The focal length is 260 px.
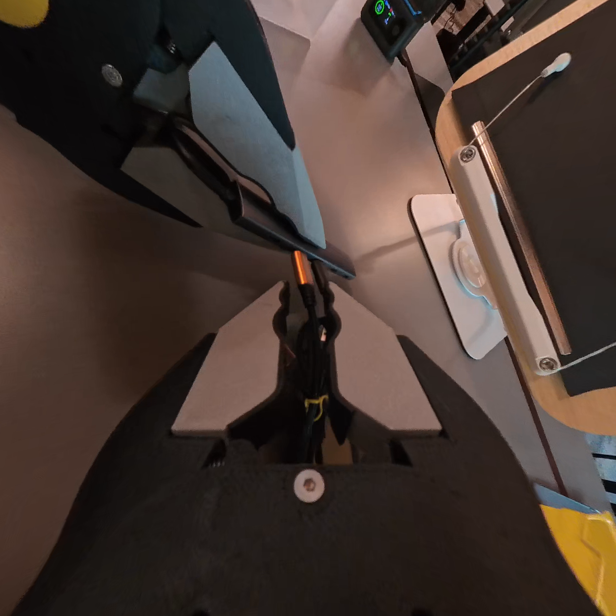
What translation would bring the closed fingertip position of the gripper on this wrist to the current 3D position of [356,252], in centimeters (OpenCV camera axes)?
(4.8, -4.1, 10.4)

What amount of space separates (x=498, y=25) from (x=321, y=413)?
846 mm

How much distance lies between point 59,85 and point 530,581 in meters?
0.171

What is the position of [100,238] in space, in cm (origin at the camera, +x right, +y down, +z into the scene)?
(-11.8, -3.9, 14.7)

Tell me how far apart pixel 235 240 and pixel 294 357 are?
0.097m

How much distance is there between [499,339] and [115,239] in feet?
1.467

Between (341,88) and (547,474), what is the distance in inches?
22.64

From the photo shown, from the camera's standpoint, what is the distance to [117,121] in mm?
98

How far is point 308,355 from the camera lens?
0.484 ft

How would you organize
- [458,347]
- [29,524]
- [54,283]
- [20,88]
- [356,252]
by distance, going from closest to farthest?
1. [20,88]
2. [29,524]
3. [54,283]
4. [356,252]
5. [458,347]

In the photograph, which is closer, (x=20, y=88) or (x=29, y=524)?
(x=20, y=88)

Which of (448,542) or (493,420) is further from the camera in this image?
(493,420)

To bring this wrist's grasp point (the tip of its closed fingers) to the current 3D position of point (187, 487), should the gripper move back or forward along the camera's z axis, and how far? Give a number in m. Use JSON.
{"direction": "back", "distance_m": 0.104}

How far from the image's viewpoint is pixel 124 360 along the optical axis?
140 mm

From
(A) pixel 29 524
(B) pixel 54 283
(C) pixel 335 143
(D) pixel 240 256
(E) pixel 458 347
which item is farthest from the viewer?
(E) pixel 458 347

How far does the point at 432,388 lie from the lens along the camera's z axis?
75mm

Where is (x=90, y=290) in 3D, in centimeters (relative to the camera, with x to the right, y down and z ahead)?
(-11.7, -0.9, 13.9)

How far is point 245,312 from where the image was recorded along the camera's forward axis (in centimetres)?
10.6

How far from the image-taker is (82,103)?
91mm

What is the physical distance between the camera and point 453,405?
0.070m

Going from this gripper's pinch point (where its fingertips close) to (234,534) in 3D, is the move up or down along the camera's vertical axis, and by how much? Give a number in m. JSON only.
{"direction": "down", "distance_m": 0.053}

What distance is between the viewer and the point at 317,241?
6.05 inches

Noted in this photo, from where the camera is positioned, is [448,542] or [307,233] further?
[307,233]

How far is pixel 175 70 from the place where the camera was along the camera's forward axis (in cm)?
9.0

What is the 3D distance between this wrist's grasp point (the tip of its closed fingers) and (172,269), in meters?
0.086

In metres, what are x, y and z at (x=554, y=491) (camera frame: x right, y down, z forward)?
(0.337, 0.251, 0.354)

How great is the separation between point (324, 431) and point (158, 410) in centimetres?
10.8
